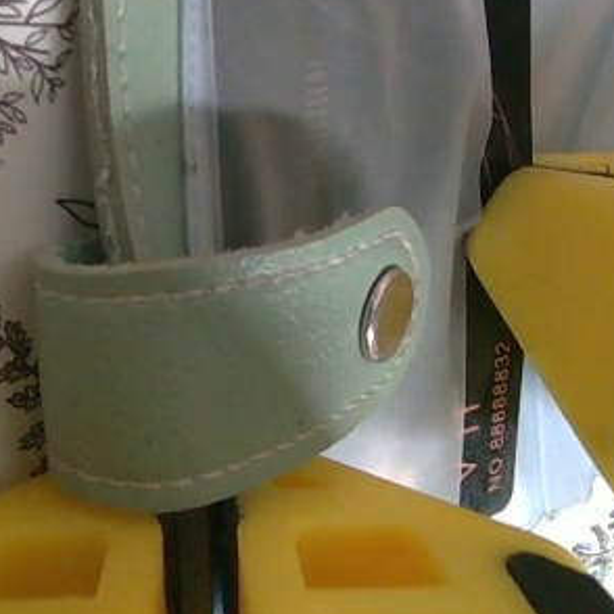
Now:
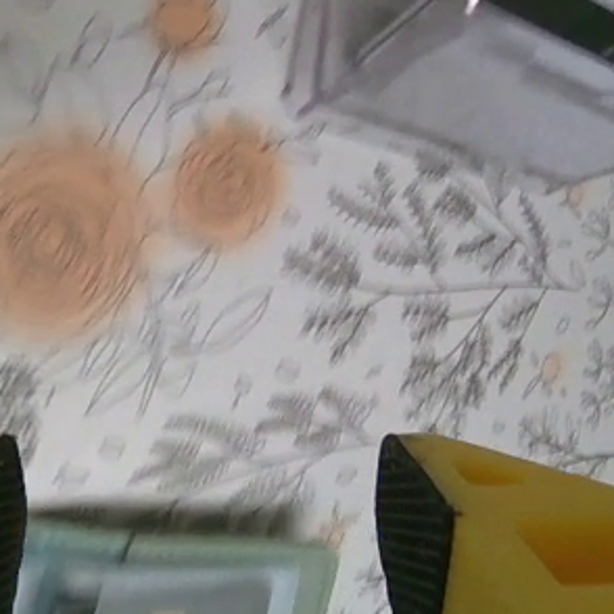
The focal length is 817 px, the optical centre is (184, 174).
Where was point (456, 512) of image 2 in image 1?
on the gripper
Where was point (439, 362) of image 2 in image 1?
out of view
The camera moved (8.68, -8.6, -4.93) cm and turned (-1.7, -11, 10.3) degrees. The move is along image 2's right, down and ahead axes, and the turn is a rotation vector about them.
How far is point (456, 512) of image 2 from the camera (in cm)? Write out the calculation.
In image 1: it moves with the camera, so can't triangulate
Estimated depth ~ 7.0 cm
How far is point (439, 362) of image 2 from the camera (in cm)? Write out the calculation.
In image 1: out of view, so can't triangulate
Estimated depth ~ 22.4 cm
